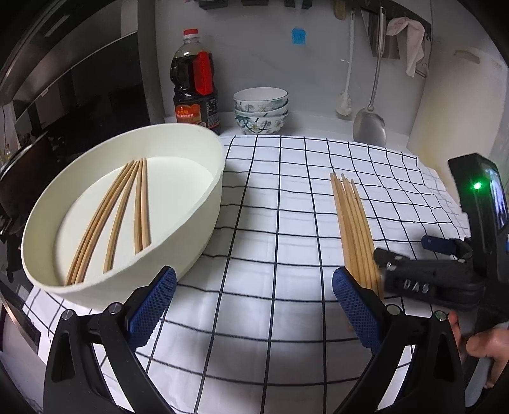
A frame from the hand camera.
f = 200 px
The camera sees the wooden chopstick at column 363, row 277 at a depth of 0.170 meters.
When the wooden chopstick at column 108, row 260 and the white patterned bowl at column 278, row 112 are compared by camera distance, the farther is the white patterned bowl.
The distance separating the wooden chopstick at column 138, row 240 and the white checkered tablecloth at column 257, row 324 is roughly 0.138 meters.
